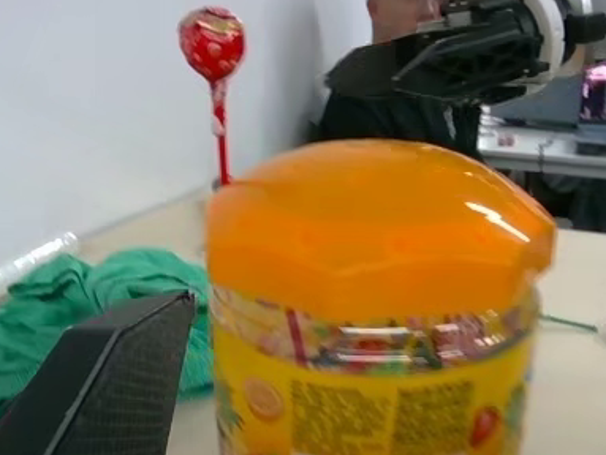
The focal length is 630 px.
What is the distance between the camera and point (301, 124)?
1060 millimeters.
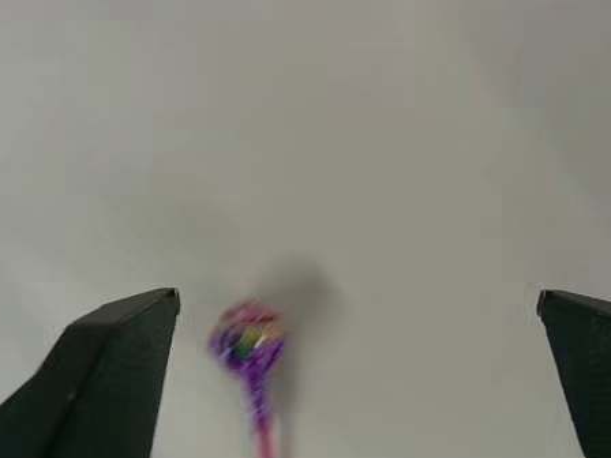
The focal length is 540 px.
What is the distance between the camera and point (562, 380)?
91 millimeters.
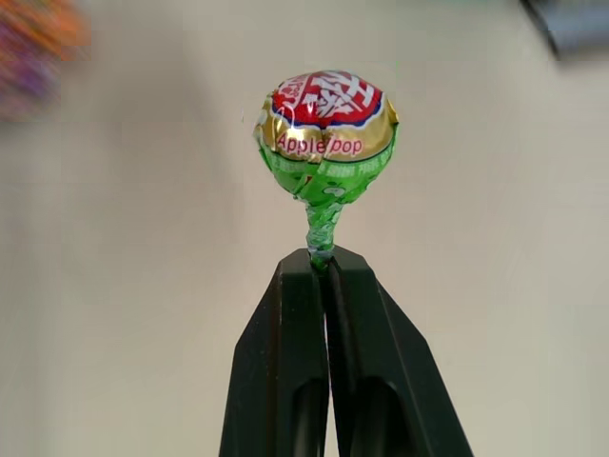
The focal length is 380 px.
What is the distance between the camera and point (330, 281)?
81 millimeters.
